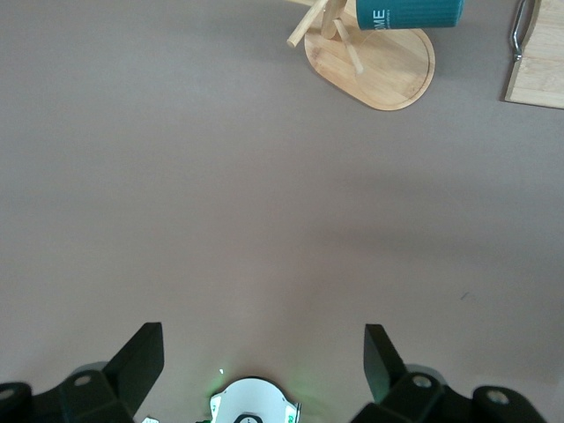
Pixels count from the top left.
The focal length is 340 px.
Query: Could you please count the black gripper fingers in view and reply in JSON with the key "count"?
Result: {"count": 2}
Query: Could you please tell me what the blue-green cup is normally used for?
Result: It is normally used for holding drinks.
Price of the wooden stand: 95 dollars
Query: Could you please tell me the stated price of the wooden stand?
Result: 95 dollars
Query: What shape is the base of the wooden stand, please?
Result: Rounded, with a straight cut edge
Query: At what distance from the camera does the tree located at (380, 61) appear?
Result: The depth is 54.9 cm.
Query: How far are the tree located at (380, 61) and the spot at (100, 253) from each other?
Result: Looks like 62.4 cm.
